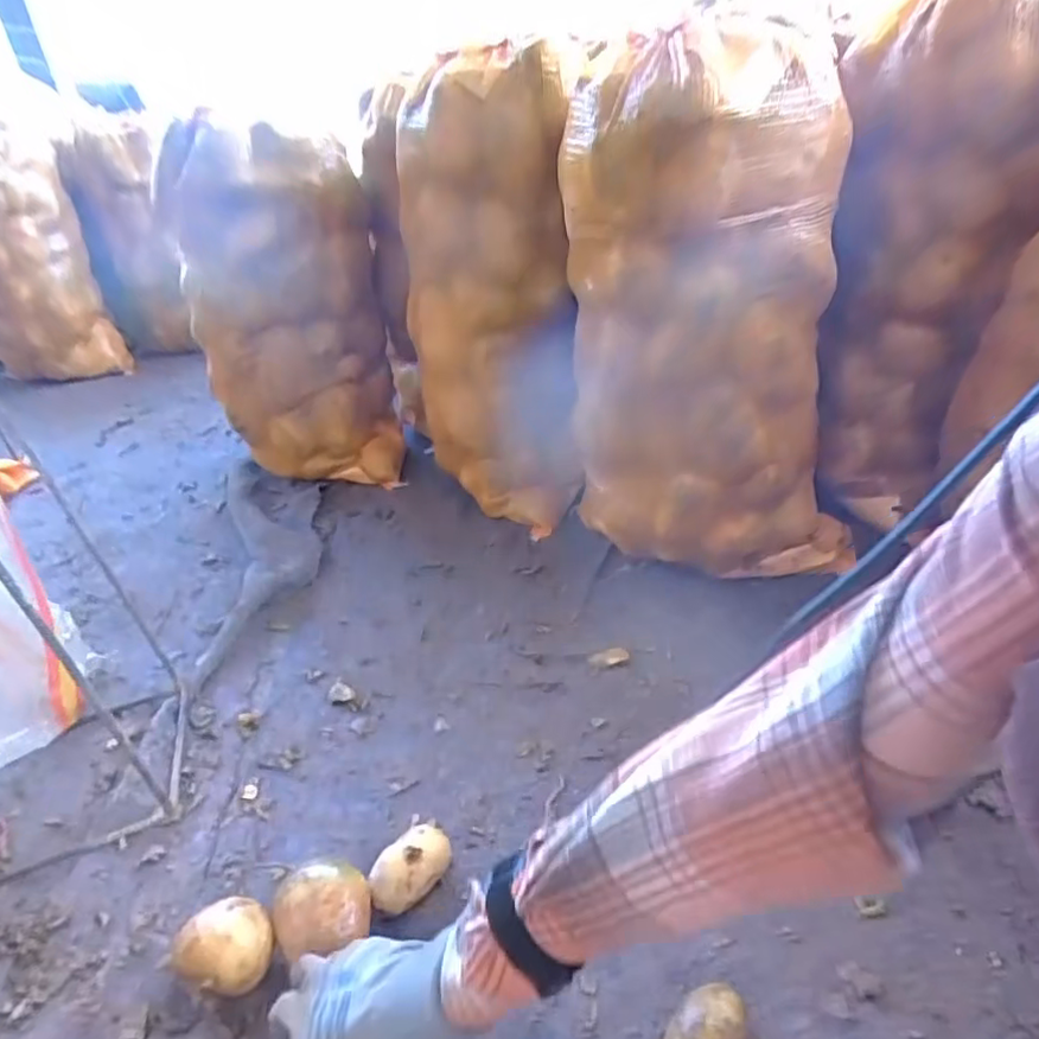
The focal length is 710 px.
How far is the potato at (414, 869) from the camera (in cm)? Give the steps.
Endpoints: (373, 906), (448, 836)
True span ≈ 8.4 cm
Apparent span = √((448 − 373)² + (906 − 836)²) = 103 px
Depth = focal length × true span ÷ apparent span = 710 × 8.4 ÷ 103 = 57.9 cm
